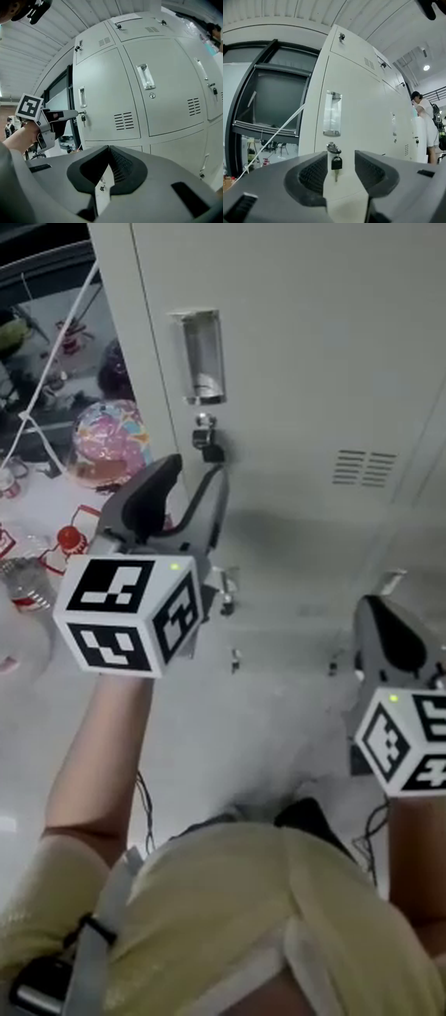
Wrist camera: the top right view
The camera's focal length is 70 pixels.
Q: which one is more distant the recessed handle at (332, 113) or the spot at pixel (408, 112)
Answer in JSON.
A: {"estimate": "spot at pixel (408, 112)"}
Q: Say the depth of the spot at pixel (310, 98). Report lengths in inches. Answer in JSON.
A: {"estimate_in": 6.4}
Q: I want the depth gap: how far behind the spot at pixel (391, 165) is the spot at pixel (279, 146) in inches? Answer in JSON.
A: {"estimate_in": 25.0}
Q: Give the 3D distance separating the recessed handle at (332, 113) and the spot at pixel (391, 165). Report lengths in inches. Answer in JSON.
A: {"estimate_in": 5.7}
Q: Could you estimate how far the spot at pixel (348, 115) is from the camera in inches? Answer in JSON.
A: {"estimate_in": 7.4}
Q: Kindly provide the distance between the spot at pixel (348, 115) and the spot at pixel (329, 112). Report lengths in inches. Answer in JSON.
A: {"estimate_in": 2.1}
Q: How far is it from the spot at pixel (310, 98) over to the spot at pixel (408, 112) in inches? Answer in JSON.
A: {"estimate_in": 26.2}
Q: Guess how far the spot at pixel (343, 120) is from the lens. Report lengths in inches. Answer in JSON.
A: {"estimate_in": 7.0}
